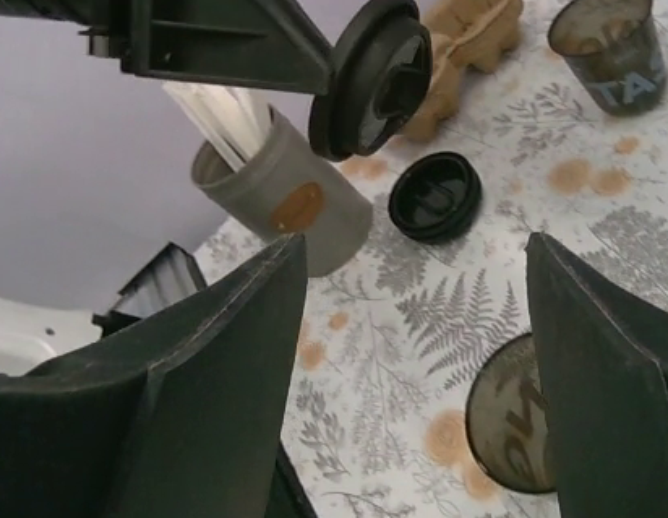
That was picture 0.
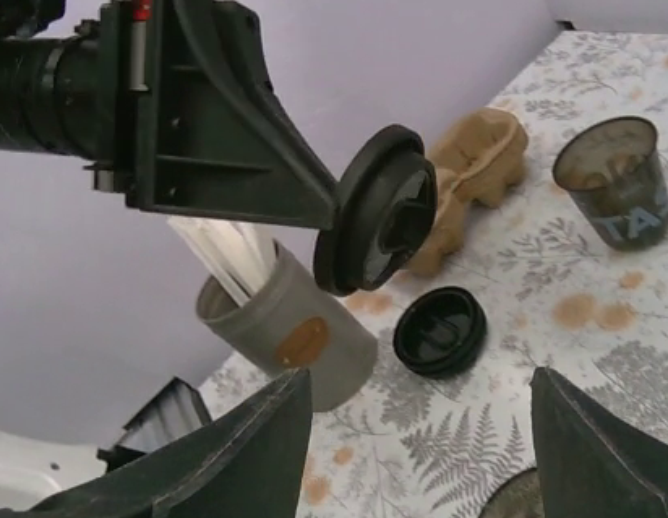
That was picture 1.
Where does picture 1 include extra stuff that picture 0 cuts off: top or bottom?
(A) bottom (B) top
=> B
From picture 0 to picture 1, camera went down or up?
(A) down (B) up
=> B
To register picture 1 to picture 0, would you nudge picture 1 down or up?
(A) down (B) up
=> B
